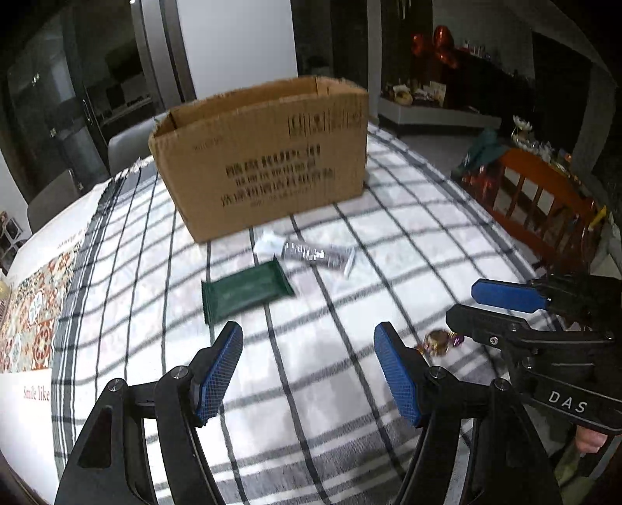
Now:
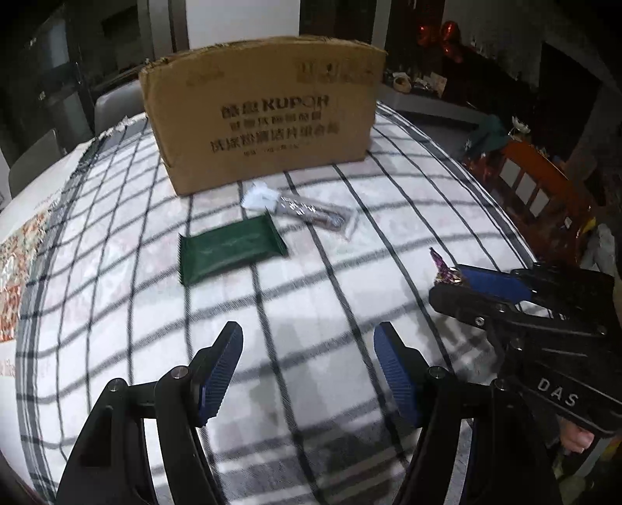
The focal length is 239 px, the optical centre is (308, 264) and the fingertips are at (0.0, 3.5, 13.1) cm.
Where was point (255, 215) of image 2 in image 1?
[266, 260]
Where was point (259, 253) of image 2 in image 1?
[270, 295]
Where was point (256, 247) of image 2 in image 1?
[267, 290]
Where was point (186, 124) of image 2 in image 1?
[197, 184]
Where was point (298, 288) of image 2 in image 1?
[304, 323]
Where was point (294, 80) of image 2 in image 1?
[287, 135]
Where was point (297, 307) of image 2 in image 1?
[304, 339]
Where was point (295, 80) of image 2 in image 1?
[287, 136]
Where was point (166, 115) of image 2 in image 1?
[178, 178]
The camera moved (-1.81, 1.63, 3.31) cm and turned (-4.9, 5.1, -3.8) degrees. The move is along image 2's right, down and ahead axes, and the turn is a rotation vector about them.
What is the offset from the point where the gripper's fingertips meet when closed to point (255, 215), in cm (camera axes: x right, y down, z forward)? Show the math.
Same point in image 1: (266, 260)
Lens distortion: too large to triangulate
Depth by eye ~ 21.2 cm
Right of the camera ~ -4.8 cm
Down from the camera ~ -4.5 cm
Offset = (right, down, depth) - fingertips = (-4.8, -4.5, 21.2) - (0.0, 3.5, 13.1) = (-4.8, -8.0, 8.1) cm
Between the fingers? no
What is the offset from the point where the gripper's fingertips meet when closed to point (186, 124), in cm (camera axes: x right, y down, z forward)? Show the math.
Same point in image 1: (197, 184)
Lens distortion: too large to triangulate
Depth by eye ~ 16.7 cm
Right of the camera ~ -10.9 cm
Down from the camera ~ -12.6 cm
Offset = (right, down, depth) - fingertips = (-10.9, -12.6, 16.7) - (0.0, 3.5, 13.1) = (-10.9, -16.1, 3.6) cm
Between the fingers? no
